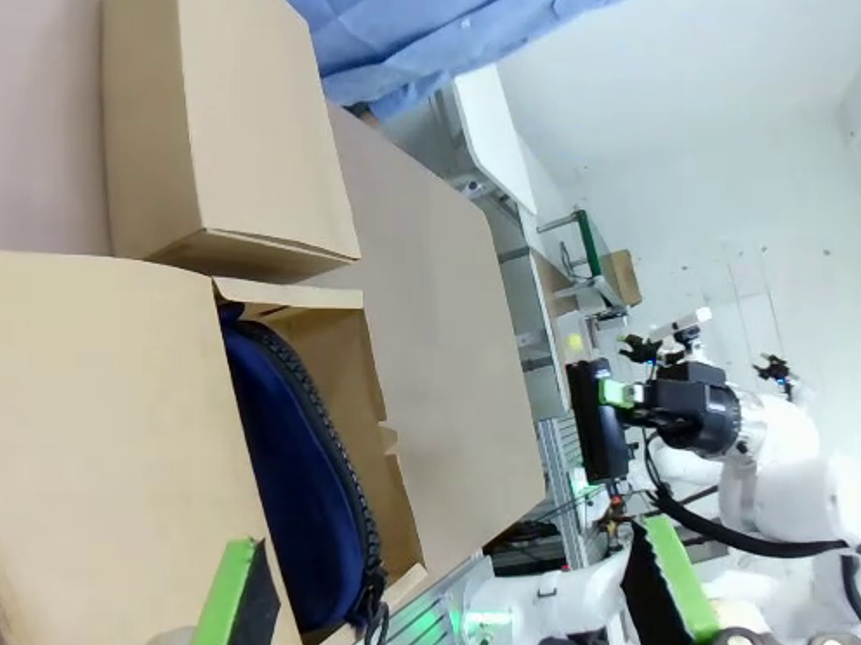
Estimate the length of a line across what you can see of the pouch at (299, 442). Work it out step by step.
Actual size ≈ 19.5 cm
Endpoints: (268, 328), (348, 622)
Size in pixels = √((348 - 268)² + (622 - 328)²) = 305 px
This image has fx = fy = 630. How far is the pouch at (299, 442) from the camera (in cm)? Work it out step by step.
Distance from the camera = focal length · actual size / size in pixels = 630 · 19.5 / 305 = 40.3 cm
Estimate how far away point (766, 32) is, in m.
2.30
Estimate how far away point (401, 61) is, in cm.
75.9
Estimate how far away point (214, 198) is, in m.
0.36
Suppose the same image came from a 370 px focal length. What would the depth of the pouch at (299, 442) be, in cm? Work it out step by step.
Distance from the camera = focal length · actual size / size in pixels = 370 · 19.5 / 305 = 23.7 cm
